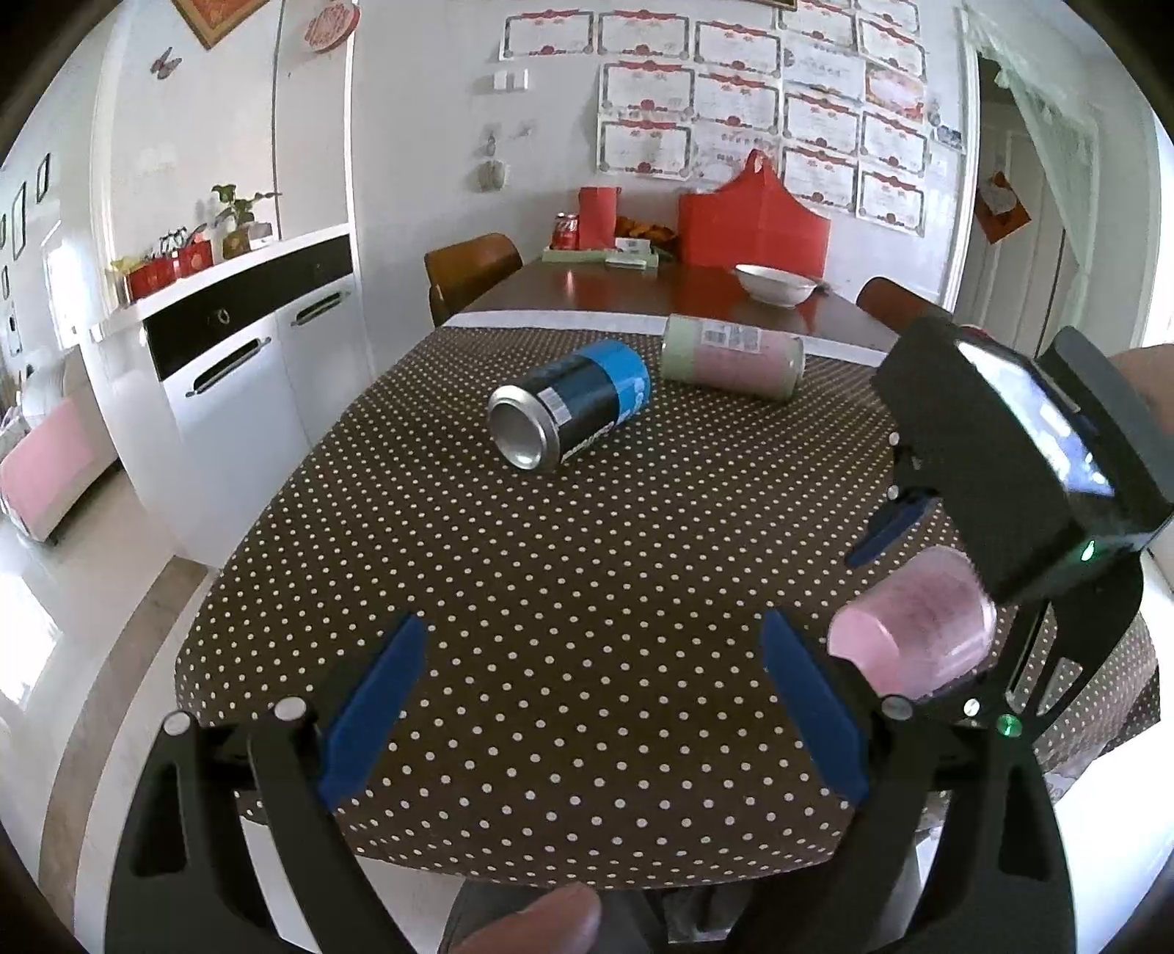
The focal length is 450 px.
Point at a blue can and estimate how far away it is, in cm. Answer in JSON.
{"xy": [548, 415], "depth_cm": 27.4}
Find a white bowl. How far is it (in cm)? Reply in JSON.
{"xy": [772, 286], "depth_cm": 76.6}
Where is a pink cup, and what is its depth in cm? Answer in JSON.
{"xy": [919, 630], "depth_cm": 14.2}
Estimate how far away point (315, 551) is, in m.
0.244
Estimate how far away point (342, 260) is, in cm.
123.3
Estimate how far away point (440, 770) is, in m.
0.152
